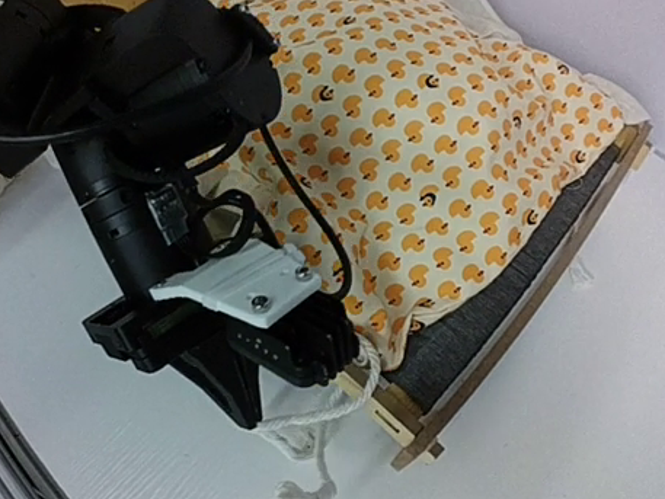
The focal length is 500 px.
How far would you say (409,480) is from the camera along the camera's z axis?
372mm

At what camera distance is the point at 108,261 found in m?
0.238

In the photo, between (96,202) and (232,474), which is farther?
(232,474)

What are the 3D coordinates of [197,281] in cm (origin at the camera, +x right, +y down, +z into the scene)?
(-6.0, 1.4, 21.8)

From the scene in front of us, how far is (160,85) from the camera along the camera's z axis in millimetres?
184

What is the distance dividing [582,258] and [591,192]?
11.2cm

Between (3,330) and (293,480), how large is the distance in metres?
0.341

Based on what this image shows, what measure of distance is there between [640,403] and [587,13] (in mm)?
429

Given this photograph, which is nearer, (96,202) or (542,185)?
(96,202)

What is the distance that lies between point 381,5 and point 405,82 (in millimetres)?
89

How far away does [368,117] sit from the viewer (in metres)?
0.356

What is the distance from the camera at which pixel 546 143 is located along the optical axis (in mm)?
396

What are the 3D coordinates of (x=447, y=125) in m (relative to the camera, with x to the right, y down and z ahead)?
(0.084, -0.089, 0.348)

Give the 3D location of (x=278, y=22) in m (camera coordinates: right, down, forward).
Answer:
(-0.042, -0.191, 0.390)

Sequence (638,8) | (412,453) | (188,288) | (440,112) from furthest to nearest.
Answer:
1. (638,8)
2. (440,112)
3. (412,453)
4. (188,288)

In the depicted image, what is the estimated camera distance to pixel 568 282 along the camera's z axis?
1.496 ft

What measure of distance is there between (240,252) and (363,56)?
0.194 m

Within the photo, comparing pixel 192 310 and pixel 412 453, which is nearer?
pixel 192 310

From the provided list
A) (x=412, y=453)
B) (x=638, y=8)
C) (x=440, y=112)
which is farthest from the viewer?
(x=638, y=8)

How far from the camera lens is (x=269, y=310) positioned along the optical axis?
0.194 m

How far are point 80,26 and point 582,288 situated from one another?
18.40 inches

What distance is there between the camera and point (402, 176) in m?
0.364

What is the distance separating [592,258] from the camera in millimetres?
470
